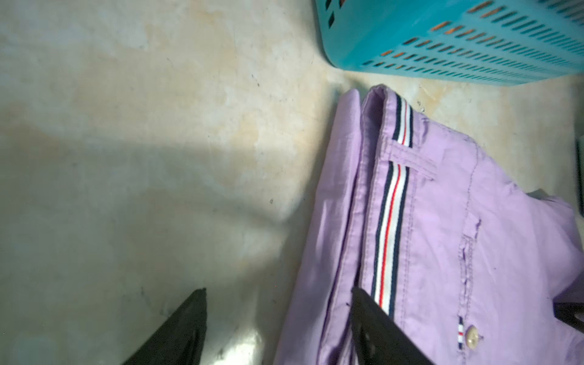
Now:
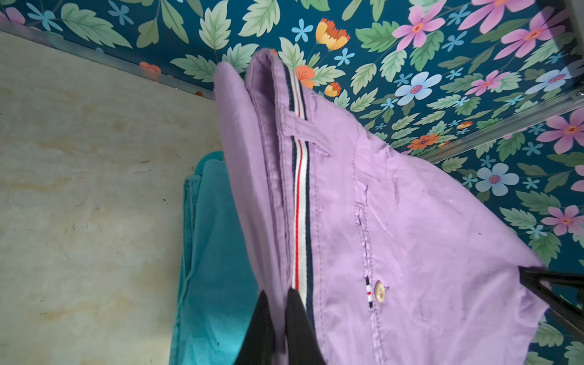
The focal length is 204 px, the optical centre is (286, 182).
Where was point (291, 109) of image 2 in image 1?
moved
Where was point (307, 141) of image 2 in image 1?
moved
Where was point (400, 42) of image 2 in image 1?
out of view
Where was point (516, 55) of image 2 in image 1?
out of view
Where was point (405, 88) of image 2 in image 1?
out of view
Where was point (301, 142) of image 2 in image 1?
moved
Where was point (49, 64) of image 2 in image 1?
out of view
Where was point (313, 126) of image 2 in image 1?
moved
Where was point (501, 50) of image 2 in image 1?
out of view
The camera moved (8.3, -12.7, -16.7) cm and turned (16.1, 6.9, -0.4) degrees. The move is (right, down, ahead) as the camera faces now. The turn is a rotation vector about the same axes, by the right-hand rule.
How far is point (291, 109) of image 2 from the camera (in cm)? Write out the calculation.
In image 1: it moved, so can't triangulate
Depth ≈ 12.7 cm
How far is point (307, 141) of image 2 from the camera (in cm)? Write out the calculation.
In image 1: it moved, so can't triangulate
Depth ≈ 13.4 cm
